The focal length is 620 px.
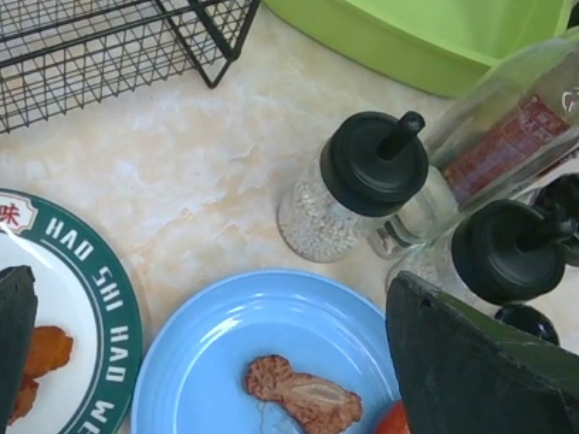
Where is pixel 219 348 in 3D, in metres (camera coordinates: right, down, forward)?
(-0.047, 0.086, 0.403)

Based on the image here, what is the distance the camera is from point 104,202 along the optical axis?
42.3 cm

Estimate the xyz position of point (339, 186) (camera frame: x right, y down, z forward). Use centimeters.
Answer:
(2.8, -1.8, 37.0)

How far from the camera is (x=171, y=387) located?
1.235ft

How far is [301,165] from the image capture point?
19.26 inches

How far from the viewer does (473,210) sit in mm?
402

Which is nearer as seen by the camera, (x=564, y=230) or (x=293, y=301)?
(x=564, y=230)

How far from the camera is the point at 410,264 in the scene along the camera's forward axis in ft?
1.459

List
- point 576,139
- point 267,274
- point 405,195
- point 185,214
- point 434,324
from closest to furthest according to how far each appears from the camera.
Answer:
point 434,324 → point 576,139 → point 405,195 → point 267,274 → point 185,214

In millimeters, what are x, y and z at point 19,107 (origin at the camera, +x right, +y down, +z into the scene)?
(-199, -81, 427)

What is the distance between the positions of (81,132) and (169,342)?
0.172 m

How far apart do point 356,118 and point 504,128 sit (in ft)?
0.271

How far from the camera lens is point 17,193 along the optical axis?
1.246 ft

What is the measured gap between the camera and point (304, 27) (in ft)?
1.740

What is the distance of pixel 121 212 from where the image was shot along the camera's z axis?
424mm

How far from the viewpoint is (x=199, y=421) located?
381 millimetres

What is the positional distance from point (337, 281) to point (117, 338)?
0.168 meters

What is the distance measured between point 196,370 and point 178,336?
0.027m

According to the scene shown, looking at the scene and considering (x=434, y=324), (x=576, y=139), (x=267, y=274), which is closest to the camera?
(x=434, y=324)

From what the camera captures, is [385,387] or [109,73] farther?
[109,73]

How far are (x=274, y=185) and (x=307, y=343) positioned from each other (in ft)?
0.405

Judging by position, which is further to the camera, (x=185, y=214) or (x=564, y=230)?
(x=185, y=214)

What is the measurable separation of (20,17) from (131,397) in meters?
0.309
